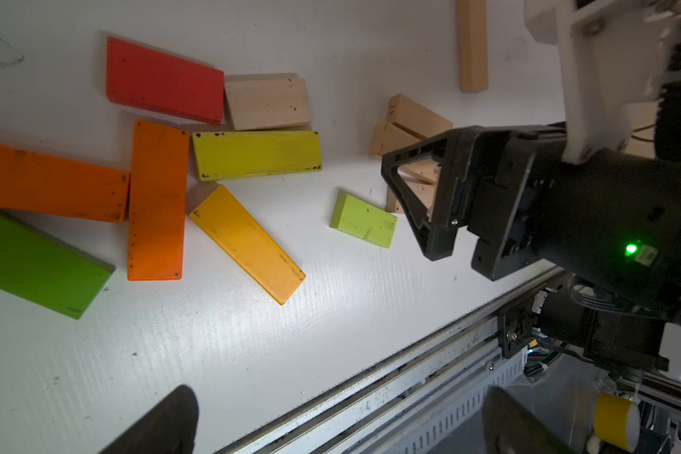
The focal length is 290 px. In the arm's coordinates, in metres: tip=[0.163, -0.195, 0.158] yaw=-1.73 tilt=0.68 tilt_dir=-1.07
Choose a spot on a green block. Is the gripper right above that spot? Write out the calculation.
Green block: pixel (7, 254)
Going straight down, the gripper lands at: (237, 298)
Error right in the image ≈ -0.114 m
Error up in the image ≈ 0.039 m
Image right, in the arm's axes = (cos(yaw), sin(yaw)) = (cos(-1.73), sin(-1.73)) = (-0.159, -0.987)
Image up, in the arm's axes = (-sin(yaw), cos(yaw)) = (0.987, -0.159)
Move = error right × image right + error up × image up = -0.114 × (-0.159, -0.987) + 0.039 × (0.987, -0.159) = (0.057, 0.106) m
New position = tip + move = (0.163, -0.195) + (0.057, 0.106) = (0.220, -0.089) m
Distance to move = √(0.057² + 0.106²) = 0.120 m
Lined up (within 0.02 m)? 0.120 ≥ 0.02, so no
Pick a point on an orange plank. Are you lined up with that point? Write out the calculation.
Orange plank: pixel (93, 197)
Going straight down, the gripper lands at: (237, 298)
Error right in the image ≈ -0.079 m
Error up in the image ≈ 0.067 m
Image right, in the arm's axes = (cos(yaw), sin(yaw)) = (cos(-1.73), sin(-1.73)) = (-0.159, -0.987)
Image up, in the arm's axes = (-sin(yaw), cos(yaw)) = (0.987, -0.159)
Move = error right × image right + error up × image up = -0.079 × (-0.159, -0.987) + 0.067 × (0.987, -0.159) = (0.079, 0.067) m
New position = tip + move = (0.163, -0.195) + (0.079, 0.067) = (0.242, -0.128) m
Distance to move = √(0.079² + 0.067²) = 0.104 m
Lined up (within 0.02 m)? 0.104 ≥ 0.02, so no
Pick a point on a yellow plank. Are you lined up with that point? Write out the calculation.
Yellow plank: pixel (231, 154)
Going straight down, the gripper lands at: (237, 298)
Error right in the image ≈ -0.005 m
Error up in the image ≈ 0.096 m
Image right, in the arm's axes = (cos(yaw), sin(yaw)) = (cos(-1.73), sin(-1.73)) = (-0.159, -0.987)
Image up, in the arm's axes = (-sin(yaw), cos(yaw)) = (0.987, -0.159)
Move = error right × image right + error up × image up = -0.005 × (-0.159, -0.987) + 0.096 × (0.987, -0.159) = (0.096, -0.010) m
New position = tip + move = (0.163, -0.195) + (0.096, -0.010) = (0.259, -0.205) m
Distance to move = √(0.096² + (-0.010)²) = 0.097 m
Lined up (within 0.02 m)? 0.097 ≥ 0.02, so no
